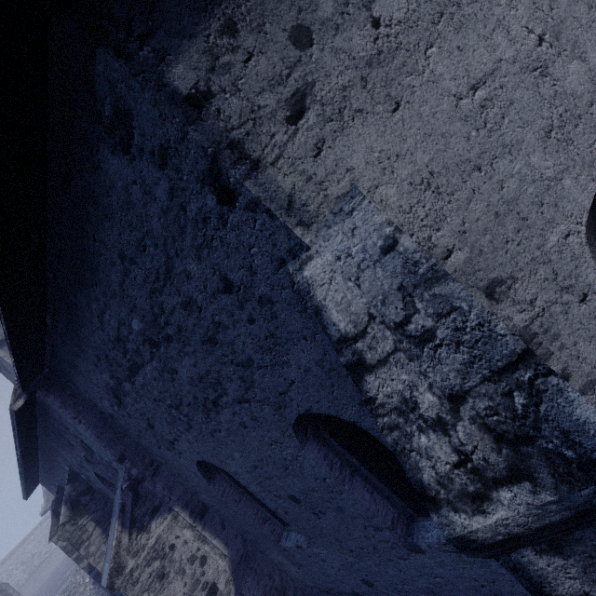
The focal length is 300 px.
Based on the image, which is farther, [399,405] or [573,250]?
[573,250]

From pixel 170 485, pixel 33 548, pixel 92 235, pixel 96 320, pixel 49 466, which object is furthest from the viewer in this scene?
pixel 33 548

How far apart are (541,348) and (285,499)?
3.73m

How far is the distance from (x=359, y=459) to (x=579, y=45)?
3.84 meters

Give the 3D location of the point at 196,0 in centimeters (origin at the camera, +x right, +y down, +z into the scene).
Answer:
(-63, -184, 184)

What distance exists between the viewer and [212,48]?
1.86 meters

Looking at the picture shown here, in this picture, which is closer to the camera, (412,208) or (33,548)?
(412,208)

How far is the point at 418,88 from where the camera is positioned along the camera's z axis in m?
1.91

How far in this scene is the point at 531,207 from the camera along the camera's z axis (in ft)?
6.47

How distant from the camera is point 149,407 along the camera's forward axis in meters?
4.49

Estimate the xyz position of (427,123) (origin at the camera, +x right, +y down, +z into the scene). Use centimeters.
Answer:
(84, -113, 192)

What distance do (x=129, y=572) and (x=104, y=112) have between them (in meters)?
6.56

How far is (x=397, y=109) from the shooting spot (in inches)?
75.2

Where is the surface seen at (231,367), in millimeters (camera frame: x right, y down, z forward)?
(-677, 706, 3031)

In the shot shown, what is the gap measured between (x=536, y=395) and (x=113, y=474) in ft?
25.6

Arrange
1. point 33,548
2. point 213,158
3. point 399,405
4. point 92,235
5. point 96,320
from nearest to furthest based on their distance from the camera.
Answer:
point 399,405, point 213,158, point 92,235, point 96,320, point 33,548

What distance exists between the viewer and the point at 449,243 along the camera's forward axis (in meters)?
1.97

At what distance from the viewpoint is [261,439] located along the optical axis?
354 cm

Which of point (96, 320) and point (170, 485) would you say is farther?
point (170, 485)

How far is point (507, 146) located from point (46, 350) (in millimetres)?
6794

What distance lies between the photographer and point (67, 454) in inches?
288

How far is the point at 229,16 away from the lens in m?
1.85

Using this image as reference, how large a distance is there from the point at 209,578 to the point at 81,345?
15.6 ft
